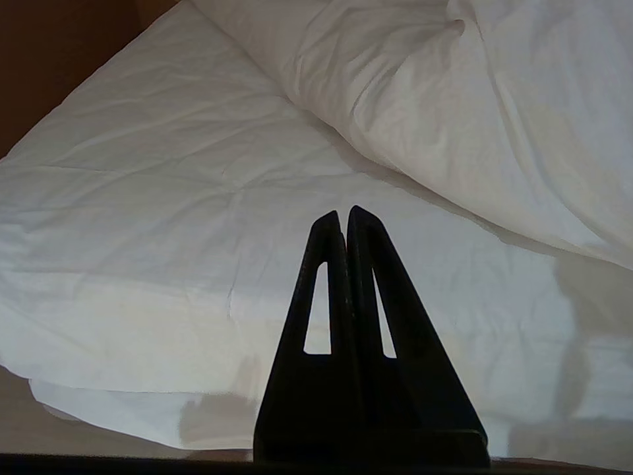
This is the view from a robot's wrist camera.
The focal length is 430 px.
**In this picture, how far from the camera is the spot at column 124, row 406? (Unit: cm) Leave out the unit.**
56.6

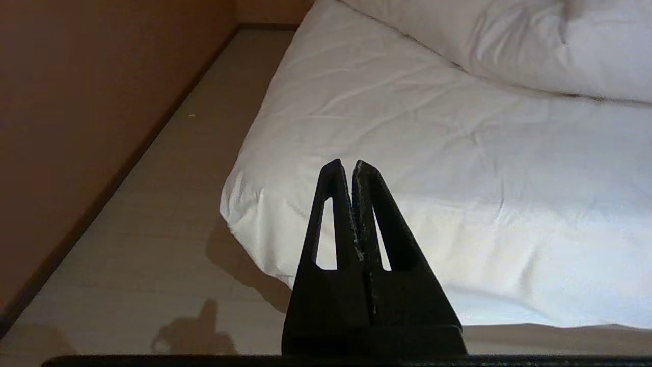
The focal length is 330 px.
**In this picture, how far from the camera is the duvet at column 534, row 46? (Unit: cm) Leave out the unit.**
56.5

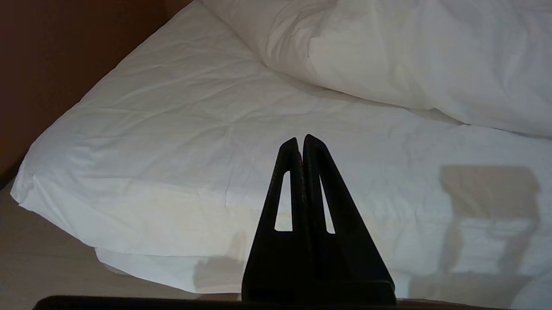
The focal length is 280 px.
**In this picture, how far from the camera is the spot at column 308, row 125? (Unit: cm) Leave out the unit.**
51.8

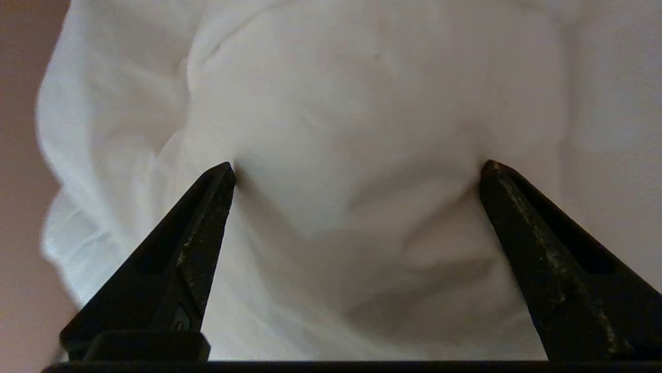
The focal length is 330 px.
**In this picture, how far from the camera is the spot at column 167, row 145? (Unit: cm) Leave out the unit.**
28.8

